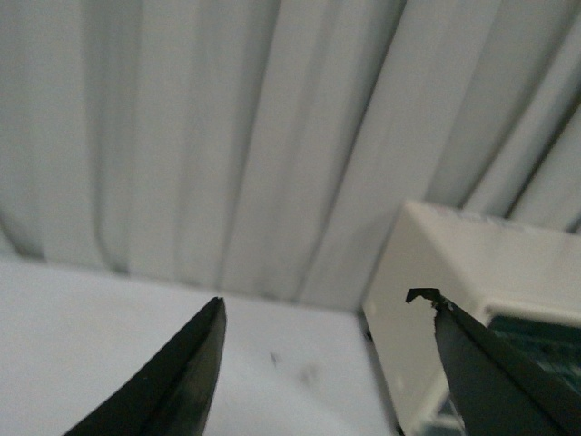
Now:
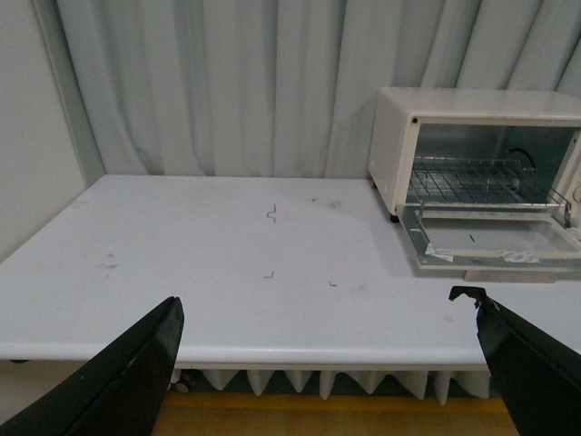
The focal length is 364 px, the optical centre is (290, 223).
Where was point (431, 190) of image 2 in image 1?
hidden
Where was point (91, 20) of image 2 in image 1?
out of view
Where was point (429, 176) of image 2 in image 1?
hidden
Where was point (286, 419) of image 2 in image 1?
out of view
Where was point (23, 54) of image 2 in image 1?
out of view
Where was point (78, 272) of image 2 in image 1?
out of view
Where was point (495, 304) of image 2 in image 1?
on the gripper
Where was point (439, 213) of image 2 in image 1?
hidden
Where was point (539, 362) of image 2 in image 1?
on the gripper
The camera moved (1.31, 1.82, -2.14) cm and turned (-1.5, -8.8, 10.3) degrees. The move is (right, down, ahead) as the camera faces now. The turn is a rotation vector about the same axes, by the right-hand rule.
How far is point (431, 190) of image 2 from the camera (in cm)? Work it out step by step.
In image 1: hidden, so can't triangulate
Estimated depth: about 68.2 cm
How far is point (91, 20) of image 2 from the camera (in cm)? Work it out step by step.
In image 1: out of view, so can't triangulate
Estimated depth: about 63.1 cm
